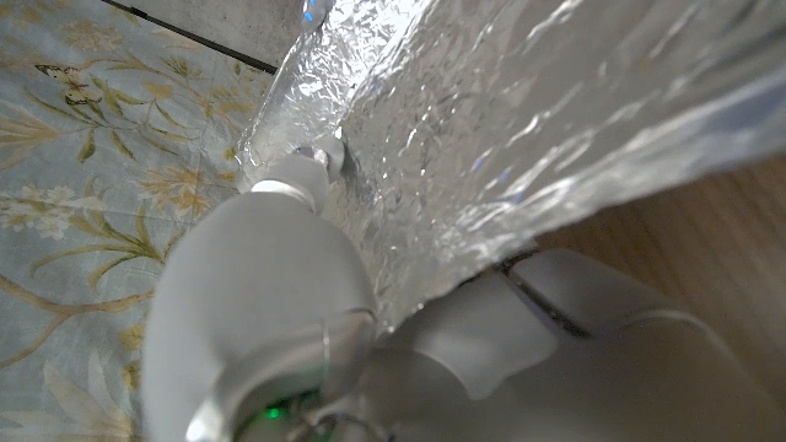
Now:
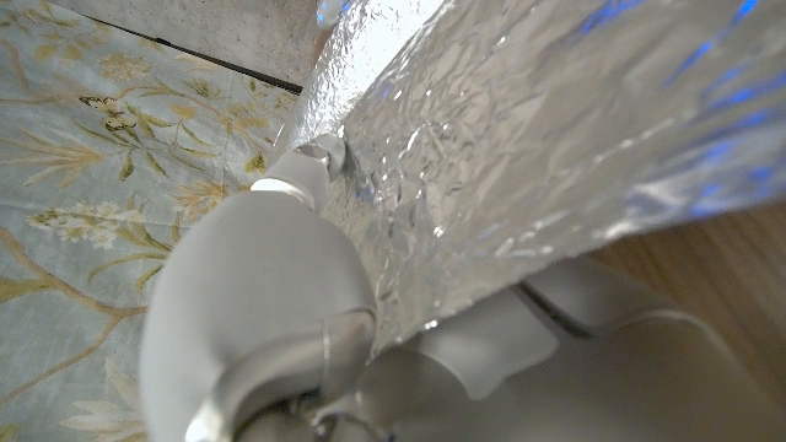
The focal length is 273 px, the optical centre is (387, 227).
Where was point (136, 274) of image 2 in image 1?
[91, 267]
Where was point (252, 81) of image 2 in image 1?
[237, 64]
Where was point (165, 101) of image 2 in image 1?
[137, 77]
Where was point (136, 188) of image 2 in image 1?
[97, 172]
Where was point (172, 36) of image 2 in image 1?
[150, 7]
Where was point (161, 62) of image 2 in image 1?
[135, 34]
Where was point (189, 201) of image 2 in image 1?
[158, 189]
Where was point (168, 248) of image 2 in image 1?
[131, 240]
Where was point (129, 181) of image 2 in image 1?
[89, 163]
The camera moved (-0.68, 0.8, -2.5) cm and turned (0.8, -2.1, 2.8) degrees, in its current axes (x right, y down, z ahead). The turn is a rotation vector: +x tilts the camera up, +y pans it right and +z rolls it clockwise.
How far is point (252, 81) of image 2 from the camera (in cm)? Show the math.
Match in image 1: (237, 64)
Lens distortion: small, but non-square pixels can throw off triangulation
Depth by eye ≈ 68.7 cm
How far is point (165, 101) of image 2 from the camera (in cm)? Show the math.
Match in image 1: (137, 77)
Lens distortion: small, but non-square pixels can throw off triangulation
Depth by eye ≈ 54.0 cm
